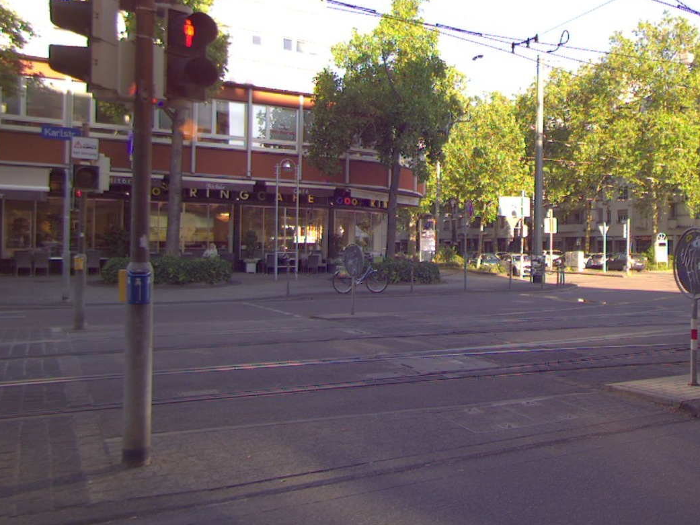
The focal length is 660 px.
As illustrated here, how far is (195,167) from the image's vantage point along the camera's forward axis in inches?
1113

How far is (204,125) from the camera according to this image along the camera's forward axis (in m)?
28.6

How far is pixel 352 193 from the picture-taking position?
31431 mm

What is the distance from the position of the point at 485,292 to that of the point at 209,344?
42.5 ft

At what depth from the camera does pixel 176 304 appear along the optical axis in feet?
59.3

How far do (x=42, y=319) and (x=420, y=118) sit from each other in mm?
14916

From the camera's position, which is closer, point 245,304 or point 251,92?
point 245,304

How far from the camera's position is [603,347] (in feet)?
28.9

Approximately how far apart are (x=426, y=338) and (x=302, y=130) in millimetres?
21456

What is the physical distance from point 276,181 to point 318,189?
1990 mm

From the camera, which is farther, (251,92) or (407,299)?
(251,92)

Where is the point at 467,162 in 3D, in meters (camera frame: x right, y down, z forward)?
(7.34, -6.00, 40.64)

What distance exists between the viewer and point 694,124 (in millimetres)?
53979

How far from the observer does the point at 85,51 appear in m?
4.06

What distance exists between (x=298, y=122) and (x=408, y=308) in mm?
16889

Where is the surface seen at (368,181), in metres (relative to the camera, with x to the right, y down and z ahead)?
(0.92, -3.71, 31.43)

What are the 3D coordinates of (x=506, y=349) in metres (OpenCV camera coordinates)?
(2.11, 1.13, 8.80)

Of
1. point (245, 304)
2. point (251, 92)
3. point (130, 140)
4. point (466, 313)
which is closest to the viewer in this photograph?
point (130, 140)

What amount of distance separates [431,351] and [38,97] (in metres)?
22.6

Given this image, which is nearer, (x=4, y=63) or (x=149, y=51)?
(x=149, y=51)

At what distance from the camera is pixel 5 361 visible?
822 cm

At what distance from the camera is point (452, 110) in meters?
31.1

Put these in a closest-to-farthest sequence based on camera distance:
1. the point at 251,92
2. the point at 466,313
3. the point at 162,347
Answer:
the point at 162,347
the point at 466,313
the point at 251,92
